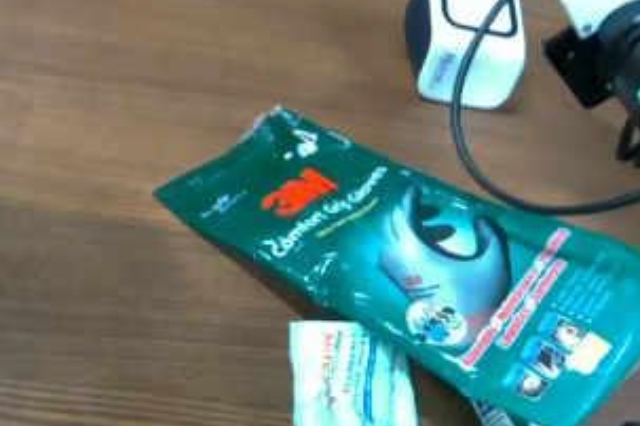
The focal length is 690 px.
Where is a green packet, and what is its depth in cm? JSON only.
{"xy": [514, 296], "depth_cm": 37.3}
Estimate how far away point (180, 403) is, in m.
0.37
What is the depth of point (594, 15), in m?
0.45
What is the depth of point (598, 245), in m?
0.39
